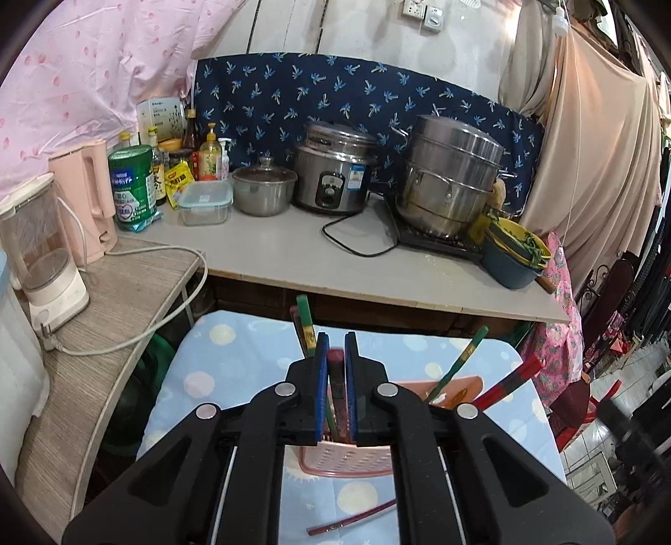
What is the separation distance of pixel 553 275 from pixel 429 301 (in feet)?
2.206

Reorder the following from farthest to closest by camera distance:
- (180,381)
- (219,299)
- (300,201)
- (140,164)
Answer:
(300,201) > (219,299) > (140,164) > (180,381)

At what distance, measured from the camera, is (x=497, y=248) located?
0.619m

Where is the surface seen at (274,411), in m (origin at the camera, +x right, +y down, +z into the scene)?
(-0.018, 0.041, 0.066)

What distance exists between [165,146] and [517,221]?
4.487 ft

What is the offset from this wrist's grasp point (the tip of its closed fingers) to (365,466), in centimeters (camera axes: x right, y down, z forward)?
(3.1, 17.5, 8.8)

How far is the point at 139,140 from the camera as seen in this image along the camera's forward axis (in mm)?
594

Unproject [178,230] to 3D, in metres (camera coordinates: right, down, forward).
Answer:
(-0.397, -0.103, 0.556)

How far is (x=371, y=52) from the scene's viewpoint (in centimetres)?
73.0

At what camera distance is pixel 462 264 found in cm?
68.8

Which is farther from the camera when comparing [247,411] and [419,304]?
[419,304]

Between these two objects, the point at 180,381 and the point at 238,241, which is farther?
the point at 238,241

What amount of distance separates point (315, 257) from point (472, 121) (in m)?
0.819

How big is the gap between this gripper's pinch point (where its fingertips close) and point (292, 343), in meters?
0.303

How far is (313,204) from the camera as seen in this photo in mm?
720

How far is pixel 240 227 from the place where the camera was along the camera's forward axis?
2.032 feet

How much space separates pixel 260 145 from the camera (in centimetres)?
91.1

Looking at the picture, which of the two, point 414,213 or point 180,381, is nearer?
point 180,381

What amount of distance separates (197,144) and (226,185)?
0.268 metres

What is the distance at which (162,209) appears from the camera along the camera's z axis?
63.0 cm

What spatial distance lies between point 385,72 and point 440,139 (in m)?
0.410

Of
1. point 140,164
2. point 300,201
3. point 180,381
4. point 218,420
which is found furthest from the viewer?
point 300,201

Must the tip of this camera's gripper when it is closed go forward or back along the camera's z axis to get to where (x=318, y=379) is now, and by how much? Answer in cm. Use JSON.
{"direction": "back", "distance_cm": 4.4}

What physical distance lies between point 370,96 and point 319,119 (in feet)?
0.666

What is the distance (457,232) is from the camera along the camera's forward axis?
67.6 cm

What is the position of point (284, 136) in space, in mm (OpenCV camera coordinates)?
(-198, -517, 875)

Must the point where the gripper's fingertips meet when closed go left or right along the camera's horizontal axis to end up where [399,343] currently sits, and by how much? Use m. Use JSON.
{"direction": "right", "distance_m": 0.116}
